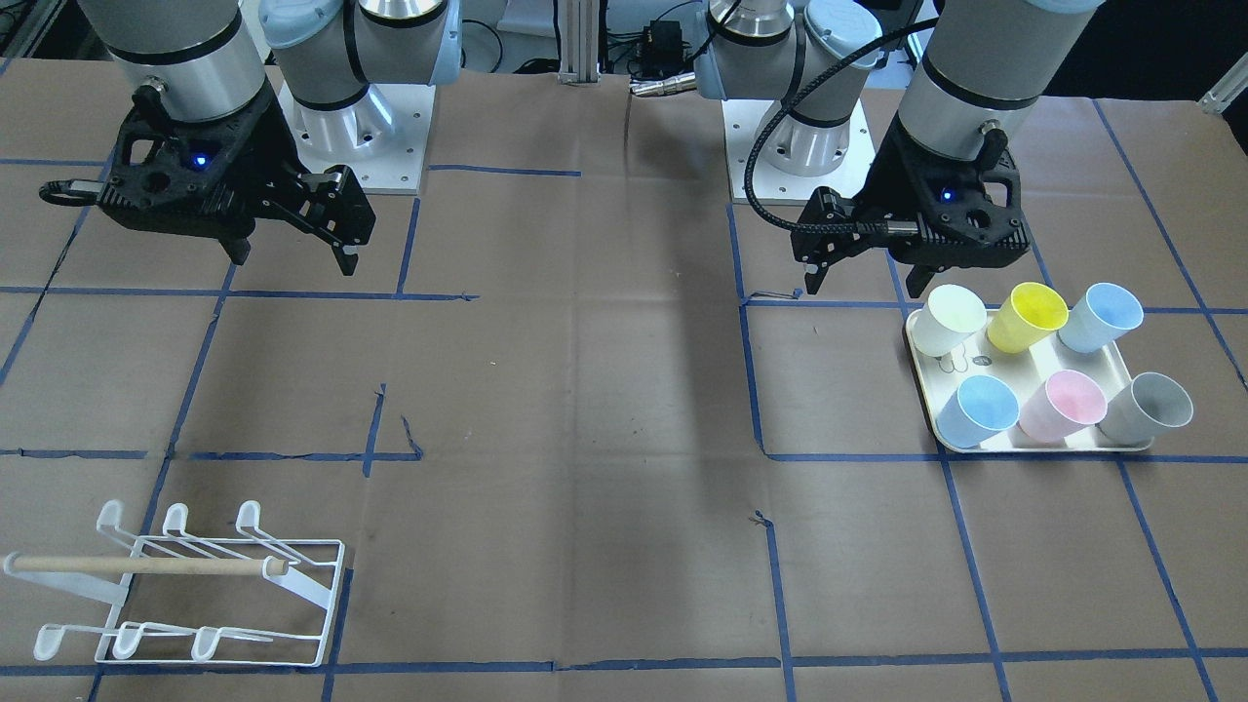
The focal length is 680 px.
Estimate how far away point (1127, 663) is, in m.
0.765
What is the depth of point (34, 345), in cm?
89.6
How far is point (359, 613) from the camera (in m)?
0.749
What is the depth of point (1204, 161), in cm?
118.1
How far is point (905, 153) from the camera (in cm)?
46.0
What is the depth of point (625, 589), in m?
0.775
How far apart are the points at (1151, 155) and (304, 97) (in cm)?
138.6
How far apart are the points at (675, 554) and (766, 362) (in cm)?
29.8
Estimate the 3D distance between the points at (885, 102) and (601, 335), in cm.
71.2
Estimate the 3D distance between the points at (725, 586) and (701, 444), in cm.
17.7
